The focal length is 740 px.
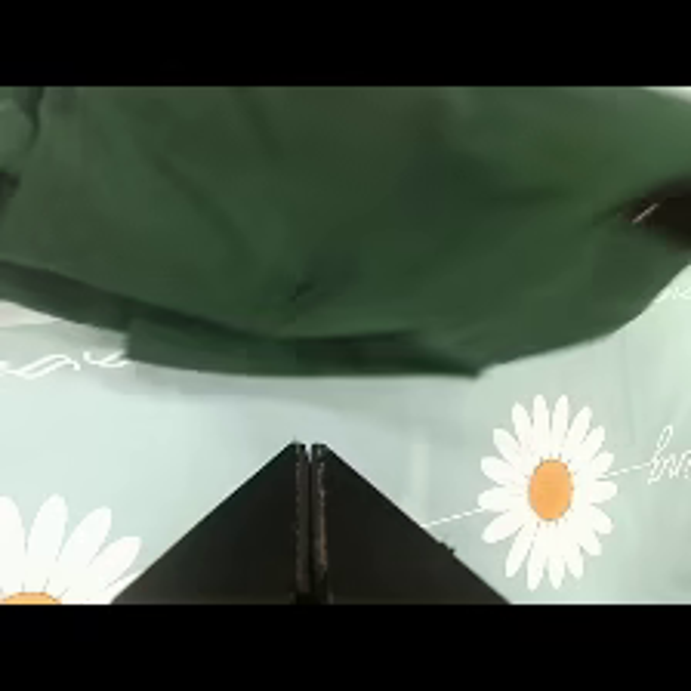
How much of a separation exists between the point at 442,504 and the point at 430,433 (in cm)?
4.2

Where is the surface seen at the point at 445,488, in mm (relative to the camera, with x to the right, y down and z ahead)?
(72, 76, 428)

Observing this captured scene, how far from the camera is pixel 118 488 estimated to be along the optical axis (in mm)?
337

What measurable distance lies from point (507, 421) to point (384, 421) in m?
0.09

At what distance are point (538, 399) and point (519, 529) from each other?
0.266 ft

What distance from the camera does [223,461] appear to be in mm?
362

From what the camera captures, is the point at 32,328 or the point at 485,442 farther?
the point at 485,442

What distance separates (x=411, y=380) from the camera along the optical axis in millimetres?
419

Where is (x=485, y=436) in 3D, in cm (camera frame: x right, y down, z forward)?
(9.8, 4.7, 44.4)

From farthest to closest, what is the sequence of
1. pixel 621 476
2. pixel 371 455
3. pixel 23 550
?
pixel 621 476
pixel 371 455
pixel 23 550

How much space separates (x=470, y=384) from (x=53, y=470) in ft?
0.78

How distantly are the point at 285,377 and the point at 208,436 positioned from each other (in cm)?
5.1

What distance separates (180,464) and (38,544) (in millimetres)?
71

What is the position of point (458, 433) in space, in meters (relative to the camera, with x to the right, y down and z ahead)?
(0.080, 0.044, 0.434)

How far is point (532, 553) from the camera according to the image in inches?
18.05

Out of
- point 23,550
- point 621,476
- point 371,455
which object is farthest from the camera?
point 621,476

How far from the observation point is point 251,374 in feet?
1.22

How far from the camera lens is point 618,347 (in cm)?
50.5

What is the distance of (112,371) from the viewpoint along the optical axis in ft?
1.11

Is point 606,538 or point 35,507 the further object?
point 606,538

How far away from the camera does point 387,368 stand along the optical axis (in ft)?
1.35

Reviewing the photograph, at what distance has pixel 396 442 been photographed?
0.41 metres

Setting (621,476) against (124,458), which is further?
(621,476)
